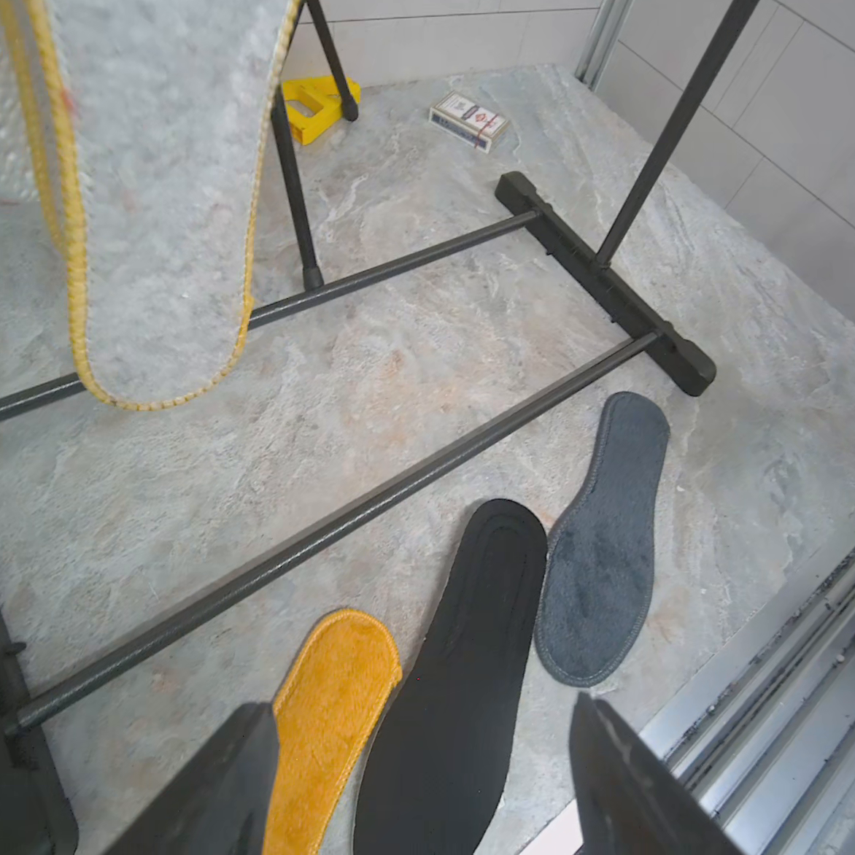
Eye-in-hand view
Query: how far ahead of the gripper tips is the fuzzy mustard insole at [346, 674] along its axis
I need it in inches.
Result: Still 5.5 inches.
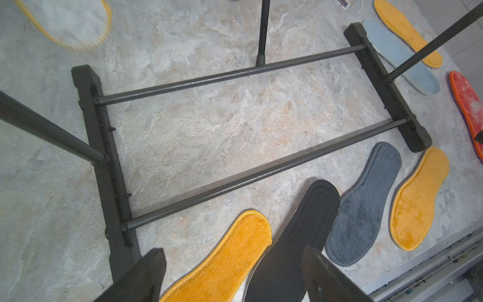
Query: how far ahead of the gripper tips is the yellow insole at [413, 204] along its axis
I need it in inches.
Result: Still 7.4 inches.
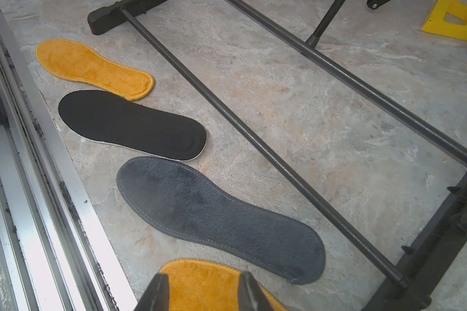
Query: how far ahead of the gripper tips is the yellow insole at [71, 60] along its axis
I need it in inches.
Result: Still 14.1 inches.
